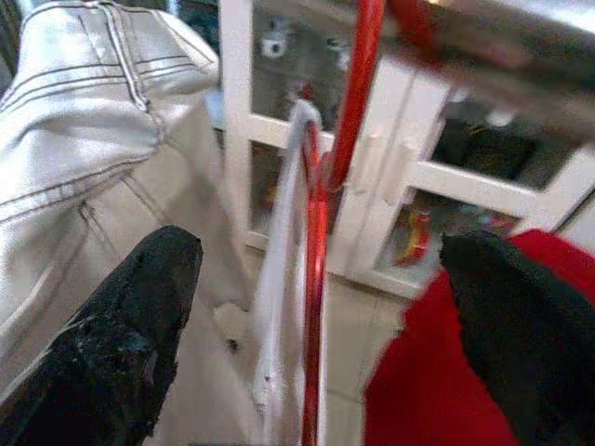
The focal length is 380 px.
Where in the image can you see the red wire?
(321, 280)

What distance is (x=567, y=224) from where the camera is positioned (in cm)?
78.4

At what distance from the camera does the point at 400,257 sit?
1.026 metres

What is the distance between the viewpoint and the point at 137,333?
0.215 feet

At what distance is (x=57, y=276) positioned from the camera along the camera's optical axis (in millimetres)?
179

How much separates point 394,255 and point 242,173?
0.470m

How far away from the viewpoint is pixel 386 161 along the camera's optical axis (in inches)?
31.09

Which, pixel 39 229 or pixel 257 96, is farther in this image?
pixel 257 96

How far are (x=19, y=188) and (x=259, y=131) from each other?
28.49 inches

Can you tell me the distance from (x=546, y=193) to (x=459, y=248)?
2.644ft

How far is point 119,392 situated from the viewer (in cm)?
6.1

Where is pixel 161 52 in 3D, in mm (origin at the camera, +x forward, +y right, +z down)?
(234, -86, -107)

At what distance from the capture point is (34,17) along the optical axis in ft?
0.599

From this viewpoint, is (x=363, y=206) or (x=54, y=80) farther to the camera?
(x=363, y=206)

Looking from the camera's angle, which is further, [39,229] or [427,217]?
[427,217]

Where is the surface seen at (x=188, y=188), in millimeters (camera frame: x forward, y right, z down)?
(316, -92, -28)

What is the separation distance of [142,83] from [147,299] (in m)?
0.181

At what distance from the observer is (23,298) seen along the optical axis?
0.539 feet
